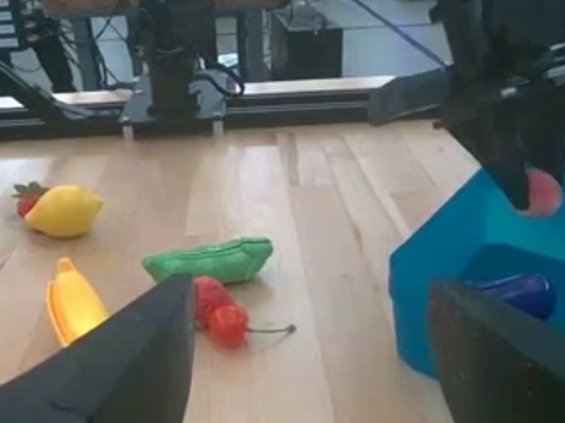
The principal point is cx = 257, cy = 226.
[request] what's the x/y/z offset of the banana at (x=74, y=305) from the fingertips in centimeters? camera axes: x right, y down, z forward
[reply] (-12.3, 3.3, 24.6)
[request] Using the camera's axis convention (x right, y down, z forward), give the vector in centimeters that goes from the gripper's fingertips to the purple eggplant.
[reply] (15.5, 2.4, 24.3)
